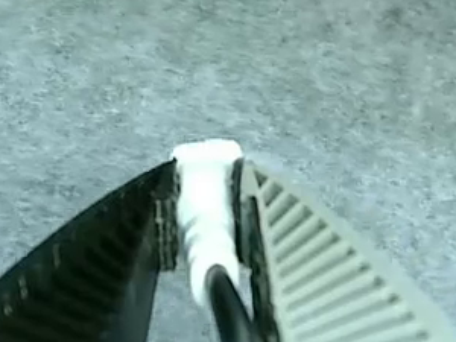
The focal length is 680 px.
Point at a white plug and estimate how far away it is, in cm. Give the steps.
Location: (202, 163)
Edge pixels: (179, 225), (233, 221)
Apparent size = sqrt((233 - 179)^2 + (225 - 221)^2) = 54 px
True size ≈ 1.0 cm
Distance = focal length * true size / apparent size = 680 * 1.0 / 54 = 12.6 cm
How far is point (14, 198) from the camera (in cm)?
18.4
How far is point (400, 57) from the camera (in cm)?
17.9
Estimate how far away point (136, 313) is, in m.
0.102
